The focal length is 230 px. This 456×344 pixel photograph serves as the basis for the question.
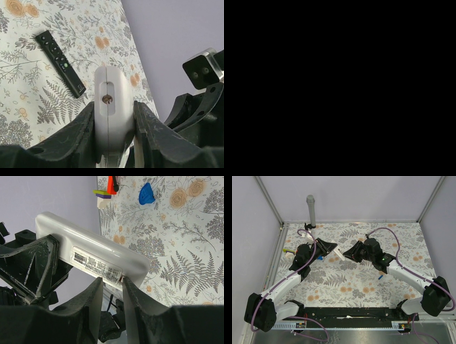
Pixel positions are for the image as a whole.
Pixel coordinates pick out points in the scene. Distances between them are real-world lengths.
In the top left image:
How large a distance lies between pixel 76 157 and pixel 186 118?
0.213m

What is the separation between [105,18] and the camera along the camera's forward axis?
2.426 feet

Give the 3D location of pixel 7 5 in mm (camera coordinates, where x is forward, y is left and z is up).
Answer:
(429, 191, 144)

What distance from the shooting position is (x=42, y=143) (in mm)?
83

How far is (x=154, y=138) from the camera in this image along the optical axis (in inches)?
3.42

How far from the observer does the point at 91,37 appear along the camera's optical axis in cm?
63.3

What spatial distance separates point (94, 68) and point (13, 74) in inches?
9.29

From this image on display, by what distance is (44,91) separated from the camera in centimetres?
44.0

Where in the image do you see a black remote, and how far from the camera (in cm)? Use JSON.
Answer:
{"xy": [59, 63], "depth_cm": 48.0}

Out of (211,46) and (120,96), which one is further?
(211,46)

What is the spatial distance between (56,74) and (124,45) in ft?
1.203

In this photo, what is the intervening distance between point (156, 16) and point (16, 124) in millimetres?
648

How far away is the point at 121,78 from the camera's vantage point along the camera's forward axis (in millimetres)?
120

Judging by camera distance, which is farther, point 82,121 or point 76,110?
point 76,110

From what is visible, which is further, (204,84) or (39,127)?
(39,127)

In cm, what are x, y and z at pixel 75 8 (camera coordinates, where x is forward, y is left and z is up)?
(61.2, 9.5, 19.8)

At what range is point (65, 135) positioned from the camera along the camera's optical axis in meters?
0.090

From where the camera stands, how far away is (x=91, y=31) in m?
0.639
